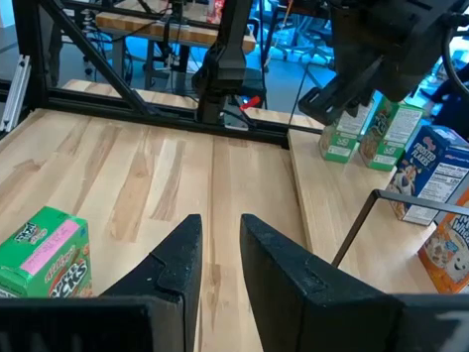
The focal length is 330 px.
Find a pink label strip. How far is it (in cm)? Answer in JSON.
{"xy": [48, 248], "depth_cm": 23.8}
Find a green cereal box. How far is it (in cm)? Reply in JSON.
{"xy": [37, 267], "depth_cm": 22.5}
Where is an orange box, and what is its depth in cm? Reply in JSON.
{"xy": [467, 253], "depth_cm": 33.3}
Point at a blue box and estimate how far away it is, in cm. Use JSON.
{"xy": [440, 159], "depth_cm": 40.4}
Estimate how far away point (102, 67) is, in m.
0.635
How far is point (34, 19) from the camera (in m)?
0.578
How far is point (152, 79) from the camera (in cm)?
262.4
